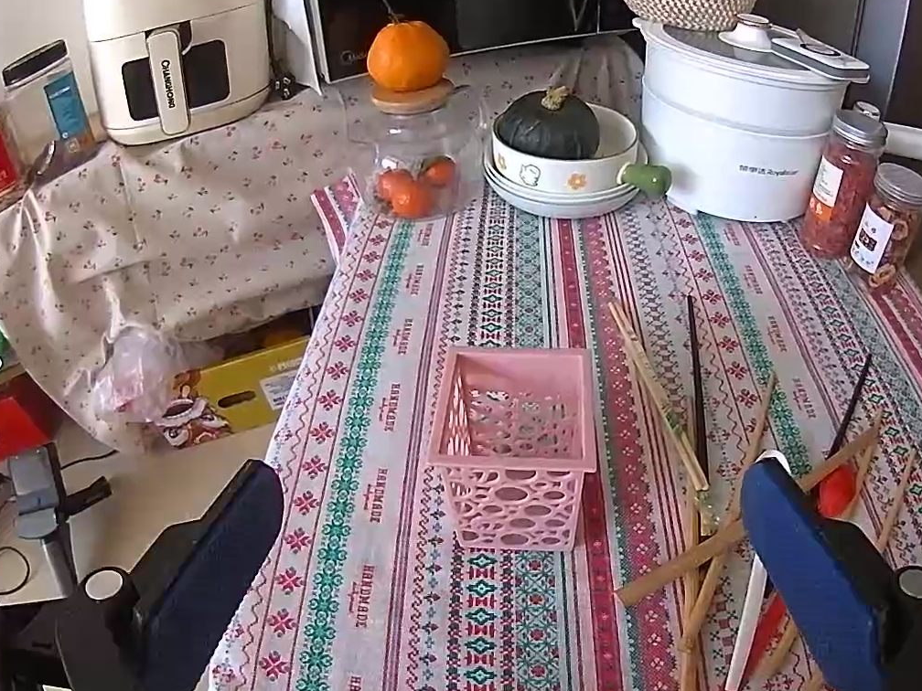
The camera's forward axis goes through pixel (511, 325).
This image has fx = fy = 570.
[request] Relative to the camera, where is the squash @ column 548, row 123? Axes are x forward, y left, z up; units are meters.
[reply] (0.525, -0.033, 0.181)
